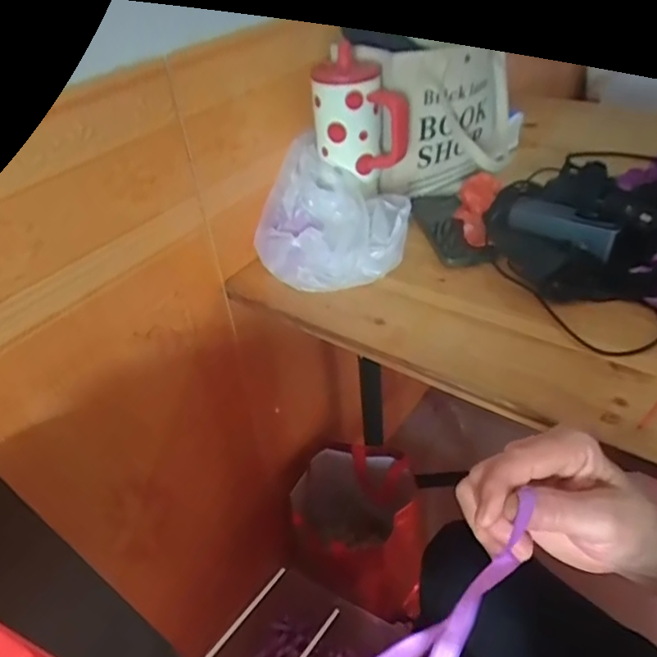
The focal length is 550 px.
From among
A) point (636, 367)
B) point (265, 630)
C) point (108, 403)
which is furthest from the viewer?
point (265, 630)

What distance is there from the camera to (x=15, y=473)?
561mm

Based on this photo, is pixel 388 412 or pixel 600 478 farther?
pixel 388 412

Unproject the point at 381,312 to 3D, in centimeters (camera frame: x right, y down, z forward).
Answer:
(6.2, -1.9, 65.0)

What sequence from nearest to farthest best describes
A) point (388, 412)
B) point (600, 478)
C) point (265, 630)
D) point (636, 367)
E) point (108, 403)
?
point (600, 478) < point (636, 367) < point (108, 403) < point (265, 630) < point (388, 412)

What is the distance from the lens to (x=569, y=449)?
309 millimetres

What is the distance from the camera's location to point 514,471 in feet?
0.980

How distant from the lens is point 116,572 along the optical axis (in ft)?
2.463

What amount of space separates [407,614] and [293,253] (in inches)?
30.52

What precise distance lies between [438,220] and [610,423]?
470mm

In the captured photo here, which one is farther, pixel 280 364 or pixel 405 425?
pixel 405 425

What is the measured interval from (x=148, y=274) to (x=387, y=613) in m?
0.825

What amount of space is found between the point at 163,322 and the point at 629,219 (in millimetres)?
564

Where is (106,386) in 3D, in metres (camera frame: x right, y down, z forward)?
(-0.251, 0.065, 0.627)

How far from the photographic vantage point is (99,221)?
1.869 feet

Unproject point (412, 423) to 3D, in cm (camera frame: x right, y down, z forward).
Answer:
(21.4, 24.3, 141.5)

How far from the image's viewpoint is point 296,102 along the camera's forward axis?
728 mm

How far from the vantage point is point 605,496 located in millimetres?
304

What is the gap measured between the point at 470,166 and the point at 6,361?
62.6 centimetres

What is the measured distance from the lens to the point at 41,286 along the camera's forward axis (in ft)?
1.766

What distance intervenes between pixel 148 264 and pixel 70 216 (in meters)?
0.111

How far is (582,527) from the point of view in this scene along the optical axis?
29.4 cm

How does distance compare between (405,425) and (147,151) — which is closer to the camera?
(147,151)
